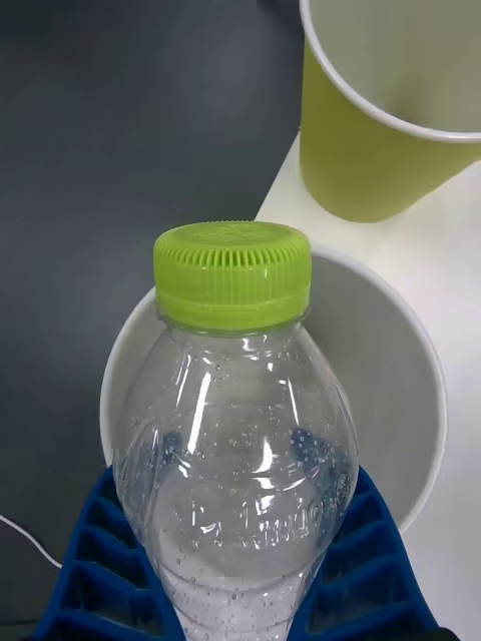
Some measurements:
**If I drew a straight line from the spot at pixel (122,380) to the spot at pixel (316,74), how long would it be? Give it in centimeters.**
The distance is about 24.3 centimeters.

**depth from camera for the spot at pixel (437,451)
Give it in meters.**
It's about 0.228 meters away.

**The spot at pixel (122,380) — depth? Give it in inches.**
Roughly 9.7 inches.

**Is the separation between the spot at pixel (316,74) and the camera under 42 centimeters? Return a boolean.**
true

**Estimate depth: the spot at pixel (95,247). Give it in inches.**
The depth is 19.6 inches.

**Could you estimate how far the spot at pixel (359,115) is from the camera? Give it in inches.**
That's 10.1 inches.

